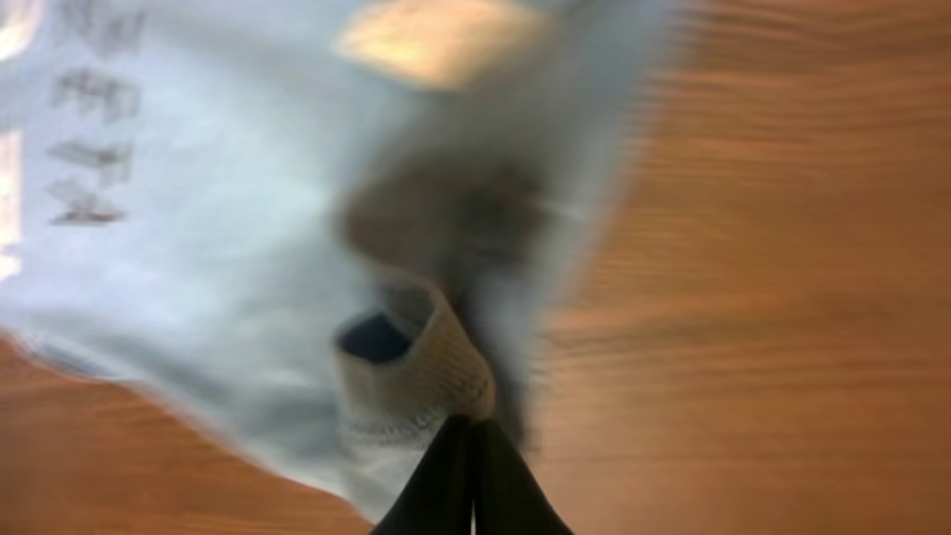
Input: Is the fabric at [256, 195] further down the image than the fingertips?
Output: No.
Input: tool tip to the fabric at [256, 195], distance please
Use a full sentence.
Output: The gap between the jaw tips and the fabric at [256, 195] is about 3.7 in.
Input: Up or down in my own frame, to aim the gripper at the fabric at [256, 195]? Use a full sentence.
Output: In the end effector's frame, pointing straight at the fabric at [256, 195] requires the gripper to move up.
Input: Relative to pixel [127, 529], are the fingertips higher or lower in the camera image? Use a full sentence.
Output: The fingertips are higher in the camera image.
